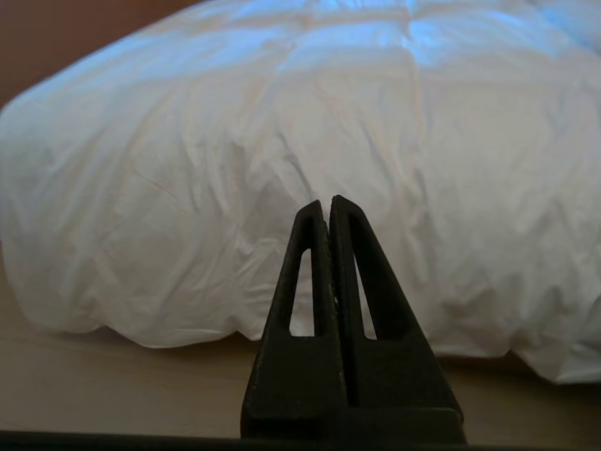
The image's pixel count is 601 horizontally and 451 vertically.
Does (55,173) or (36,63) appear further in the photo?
(36,63)

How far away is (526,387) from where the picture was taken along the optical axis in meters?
0.929

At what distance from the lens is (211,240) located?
0.720 meters

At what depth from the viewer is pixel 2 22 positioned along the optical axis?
150.1cm

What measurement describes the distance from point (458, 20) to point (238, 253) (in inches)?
39.99

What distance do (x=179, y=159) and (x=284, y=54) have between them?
1.431 ft

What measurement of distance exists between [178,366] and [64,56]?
5.099 ft

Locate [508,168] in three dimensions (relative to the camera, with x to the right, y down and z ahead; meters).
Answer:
(0.311, -0.086, 0.619)

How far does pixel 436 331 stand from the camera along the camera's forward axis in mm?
696

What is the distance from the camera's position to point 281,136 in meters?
0.692

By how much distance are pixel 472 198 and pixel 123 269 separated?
0.631m

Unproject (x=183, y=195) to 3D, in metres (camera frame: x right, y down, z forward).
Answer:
(-0.206, -0.053, 0.717)

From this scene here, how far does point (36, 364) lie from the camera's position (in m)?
1.022

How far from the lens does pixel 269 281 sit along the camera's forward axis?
0.731 m

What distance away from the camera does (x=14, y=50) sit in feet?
5.108

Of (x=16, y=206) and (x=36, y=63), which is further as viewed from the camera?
(x=36, y=63)

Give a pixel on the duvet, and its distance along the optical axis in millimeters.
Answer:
(291, 163), 676 millimeters

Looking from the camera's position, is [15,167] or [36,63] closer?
[15,167]
